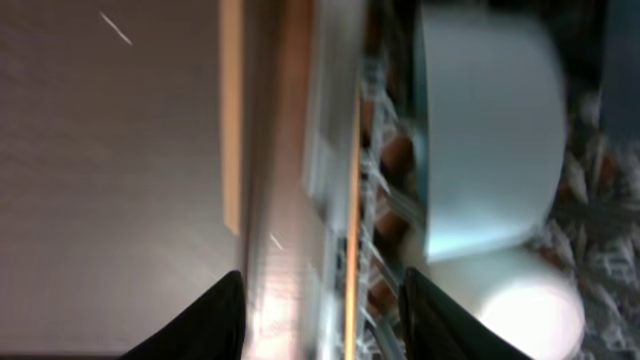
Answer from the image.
| depth to the white cup near x=520, y=310 (cm) | 15.2 |
| the pale bowl near x=489, y=130 depth from viewpoint (cm) | 11.4 |
| the spot at x=173, y=146 depth (from camera) (cm) | 22.8 |
| the spot at x=298, y=73 z distance from camera (cm) | 22.6 |
